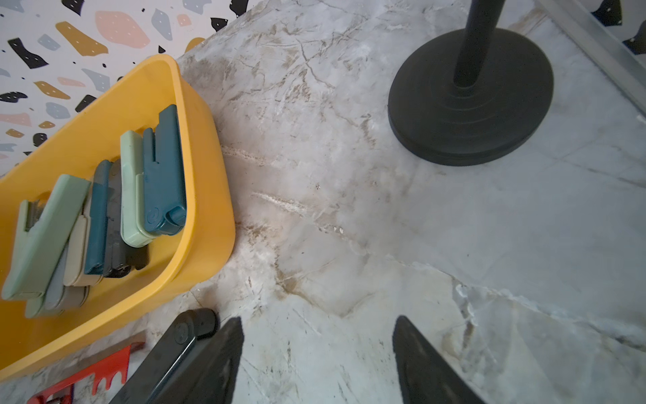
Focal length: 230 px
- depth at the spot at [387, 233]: 0.183 m
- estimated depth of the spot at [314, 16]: 0.285 m
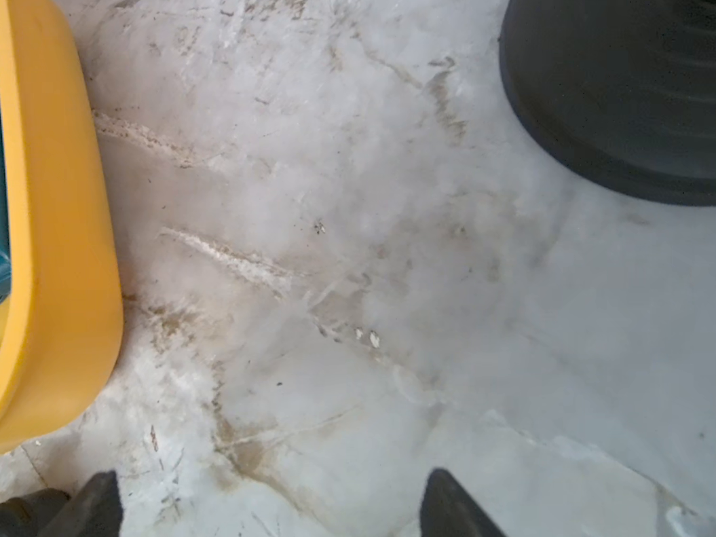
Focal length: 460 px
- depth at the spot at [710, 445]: 0.153 m
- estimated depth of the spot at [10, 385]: 0.117 m
